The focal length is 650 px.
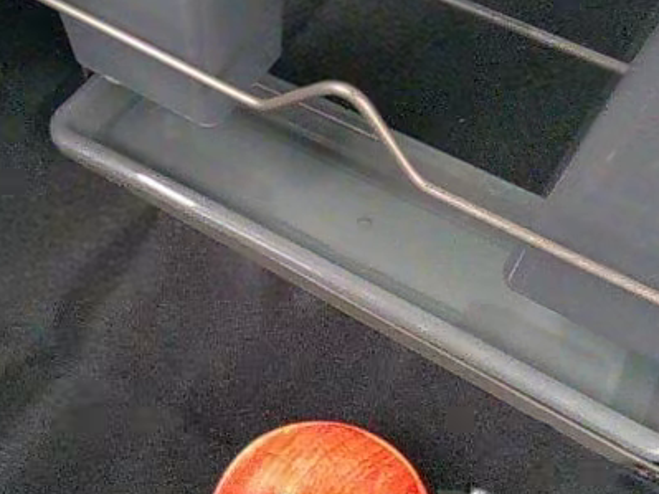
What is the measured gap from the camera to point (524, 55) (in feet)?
0.959

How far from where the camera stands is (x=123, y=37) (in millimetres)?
168

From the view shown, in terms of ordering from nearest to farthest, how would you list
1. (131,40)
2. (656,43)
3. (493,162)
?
1. (656,43)
2. (131,40)
3. (493,162)

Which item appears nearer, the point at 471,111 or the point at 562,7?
the point at 471,111

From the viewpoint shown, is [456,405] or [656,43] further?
[456,405]

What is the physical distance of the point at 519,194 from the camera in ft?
0.736

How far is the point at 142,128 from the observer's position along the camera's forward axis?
24.1 cm

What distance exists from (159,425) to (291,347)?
0.050m

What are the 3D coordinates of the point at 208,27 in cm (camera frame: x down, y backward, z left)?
(-5.8, -17.1, 3.2)

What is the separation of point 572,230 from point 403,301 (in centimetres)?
6.6

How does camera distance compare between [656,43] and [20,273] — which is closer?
[656,43]

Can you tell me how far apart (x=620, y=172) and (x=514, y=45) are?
0.175 metres

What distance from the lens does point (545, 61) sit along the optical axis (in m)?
0.292

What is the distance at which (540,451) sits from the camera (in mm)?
208

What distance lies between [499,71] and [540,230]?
0.473 feet

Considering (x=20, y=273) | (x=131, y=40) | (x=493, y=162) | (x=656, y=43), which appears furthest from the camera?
(x=493, y=162)

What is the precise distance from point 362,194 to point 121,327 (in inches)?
3.82

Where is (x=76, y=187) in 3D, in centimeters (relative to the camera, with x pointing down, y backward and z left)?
(-2.3, -23.9, 9.6)

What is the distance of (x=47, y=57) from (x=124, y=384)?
15.0cm

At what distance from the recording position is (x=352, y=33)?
11.45 inches

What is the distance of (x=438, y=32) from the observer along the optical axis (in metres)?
0.294

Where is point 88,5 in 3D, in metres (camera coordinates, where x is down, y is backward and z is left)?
(-0.069, -0.181, 0.069)

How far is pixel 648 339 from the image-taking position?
171 mm
